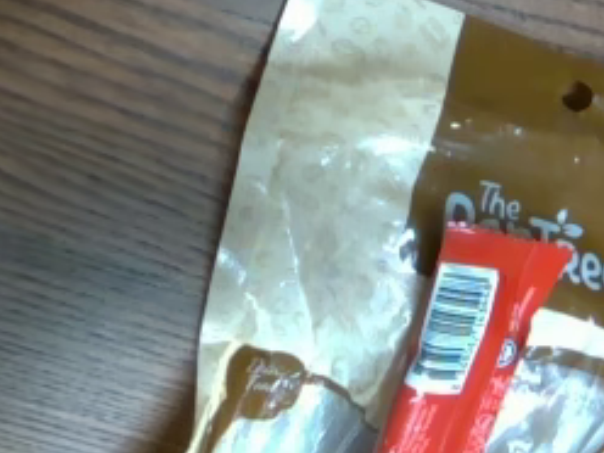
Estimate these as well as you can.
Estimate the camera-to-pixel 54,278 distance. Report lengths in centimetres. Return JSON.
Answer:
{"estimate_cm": 21.2}
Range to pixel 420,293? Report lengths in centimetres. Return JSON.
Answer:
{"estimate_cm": 20.8}
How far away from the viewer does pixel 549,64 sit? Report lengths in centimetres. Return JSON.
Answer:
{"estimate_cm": 20.9}
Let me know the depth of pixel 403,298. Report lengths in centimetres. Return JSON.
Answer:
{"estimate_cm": 21.0}
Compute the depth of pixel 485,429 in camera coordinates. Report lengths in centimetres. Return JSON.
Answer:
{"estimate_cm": 21.1}
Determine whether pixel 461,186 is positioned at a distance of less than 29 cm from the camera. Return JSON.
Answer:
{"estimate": true}
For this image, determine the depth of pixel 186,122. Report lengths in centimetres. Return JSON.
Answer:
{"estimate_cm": 20.2}
